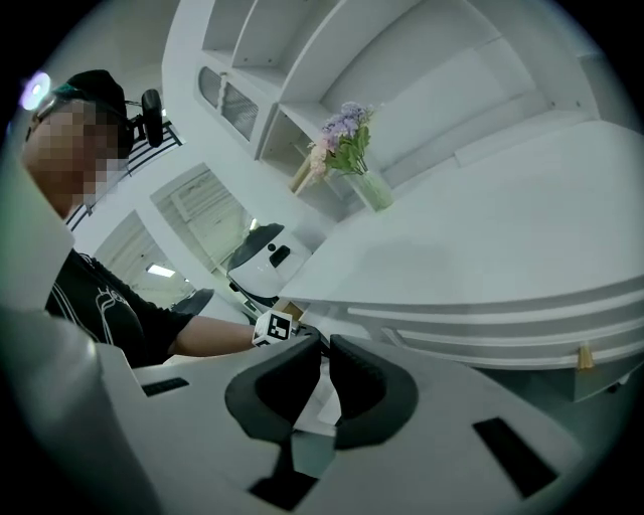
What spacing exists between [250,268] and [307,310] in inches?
20.05

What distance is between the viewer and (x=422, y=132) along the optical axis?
40.7 cm

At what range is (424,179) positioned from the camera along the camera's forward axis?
1.352 ft

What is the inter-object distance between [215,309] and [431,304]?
3.209ft

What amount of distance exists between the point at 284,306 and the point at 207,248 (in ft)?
11.139

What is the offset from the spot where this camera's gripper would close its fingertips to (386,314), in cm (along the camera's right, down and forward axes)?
(8.8, 2.0, 7.8)

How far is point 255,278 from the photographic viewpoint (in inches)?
35.00

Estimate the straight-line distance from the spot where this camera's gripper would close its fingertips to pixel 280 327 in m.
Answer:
0.250

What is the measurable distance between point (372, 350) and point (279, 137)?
2.579 feet

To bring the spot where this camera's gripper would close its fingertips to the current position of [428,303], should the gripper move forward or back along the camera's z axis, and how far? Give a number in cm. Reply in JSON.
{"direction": "forward", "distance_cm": 2.7}

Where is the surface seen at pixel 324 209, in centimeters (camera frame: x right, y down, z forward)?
(-0.4, -24.4, 73.8)

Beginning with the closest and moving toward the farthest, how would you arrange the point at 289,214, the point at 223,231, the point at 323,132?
the point at 323,132 < the point at 289,214 < the point at 223,231

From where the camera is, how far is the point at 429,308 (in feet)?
0.438

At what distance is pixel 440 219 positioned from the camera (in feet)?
0.698

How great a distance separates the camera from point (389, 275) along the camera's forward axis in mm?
212

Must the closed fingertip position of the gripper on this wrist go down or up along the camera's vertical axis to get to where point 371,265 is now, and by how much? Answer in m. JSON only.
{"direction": "up", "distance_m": 0.041}

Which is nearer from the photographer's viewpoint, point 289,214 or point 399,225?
point 399,225

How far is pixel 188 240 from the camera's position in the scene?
7.993 ft

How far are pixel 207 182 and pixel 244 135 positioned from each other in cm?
220.9

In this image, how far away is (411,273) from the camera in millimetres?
183

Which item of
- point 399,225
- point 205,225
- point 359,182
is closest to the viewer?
point 399,225

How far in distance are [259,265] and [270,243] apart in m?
0.162

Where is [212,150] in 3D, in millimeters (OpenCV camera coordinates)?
(-1160, -1115, 1152)

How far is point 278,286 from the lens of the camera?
92.9 cm

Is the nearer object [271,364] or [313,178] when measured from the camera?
[271,364]

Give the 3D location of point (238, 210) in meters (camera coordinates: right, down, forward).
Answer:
(-2.037, -1.124, 3.211)
